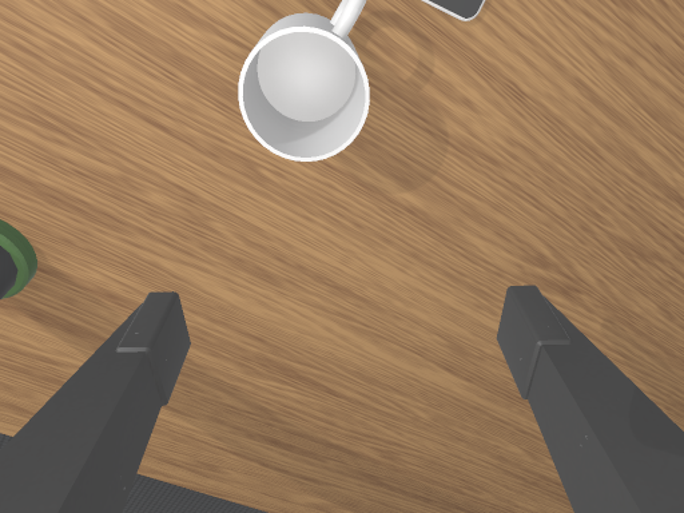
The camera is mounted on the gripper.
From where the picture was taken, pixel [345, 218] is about 46cm away.
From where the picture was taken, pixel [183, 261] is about 47cm away.
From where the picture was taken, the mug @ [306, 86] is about 38cm away.
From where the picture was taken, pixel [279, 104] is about 39cm away.
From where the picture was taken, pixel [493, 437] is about 66cm away.
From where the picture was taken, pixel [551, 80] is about 40cm away.
